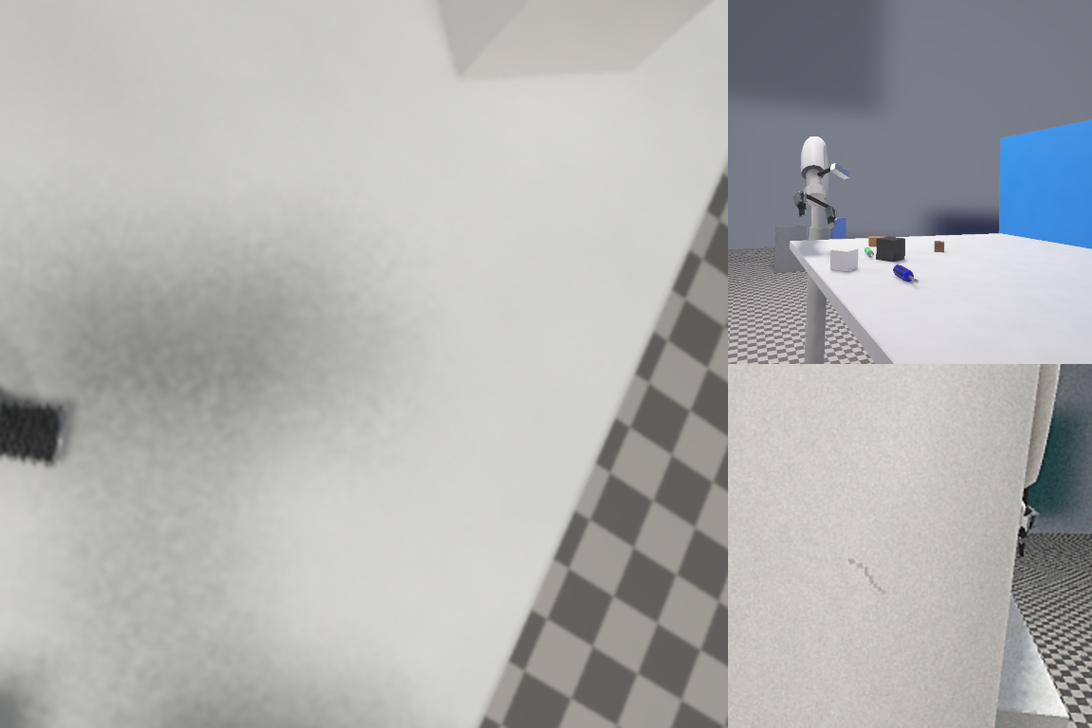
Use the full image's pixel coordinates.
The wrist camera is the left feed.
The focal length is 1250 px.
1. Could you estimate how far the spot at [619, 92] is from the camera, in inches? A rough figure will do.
Its depth is about 12 in.
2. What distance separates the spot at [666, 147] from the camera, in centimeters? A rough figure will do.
Roughly 30 cm.
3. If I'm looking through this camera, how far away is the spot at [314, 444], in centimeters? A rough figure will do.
Roughly 25 cm from the viewpoint.
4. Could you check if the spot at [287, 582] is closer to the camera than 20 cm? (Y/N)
N
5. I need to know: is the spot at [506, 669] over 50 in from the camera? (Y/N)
N
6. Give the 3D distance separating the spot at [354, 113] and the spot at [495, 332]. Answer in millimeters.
I get 57 mm.
